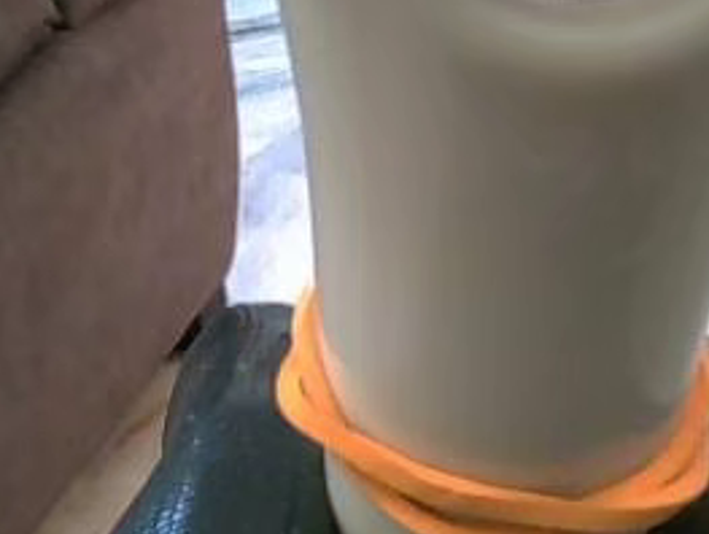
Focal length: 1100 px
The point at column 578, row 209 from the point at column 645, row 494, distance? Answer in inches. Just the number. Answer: 0.9
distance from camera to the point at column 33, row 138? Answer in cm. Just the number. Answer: 89.9
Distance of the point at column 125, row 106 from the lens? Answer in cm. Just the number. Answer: 99.3
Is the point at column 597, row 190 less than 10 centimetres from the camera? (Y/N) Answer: Y
